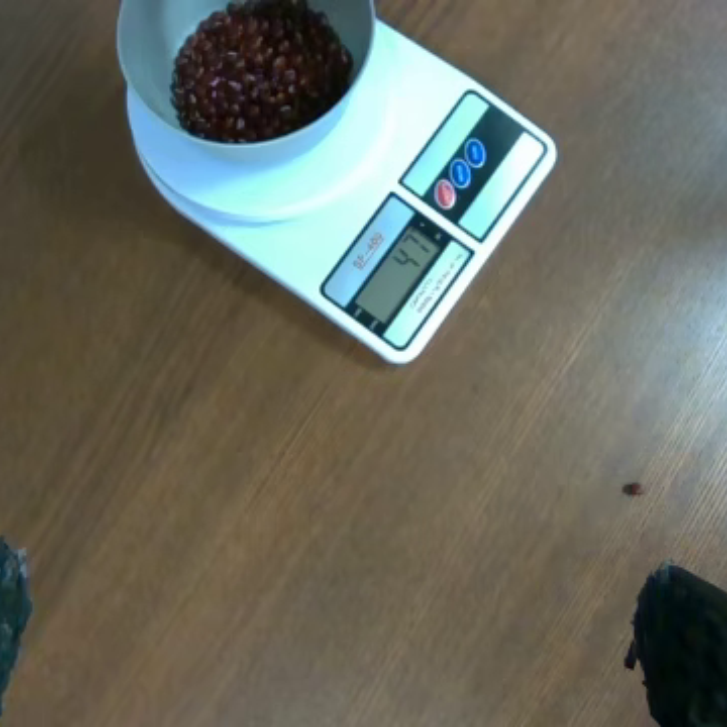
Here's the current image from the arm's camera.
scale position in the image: [505, 202]
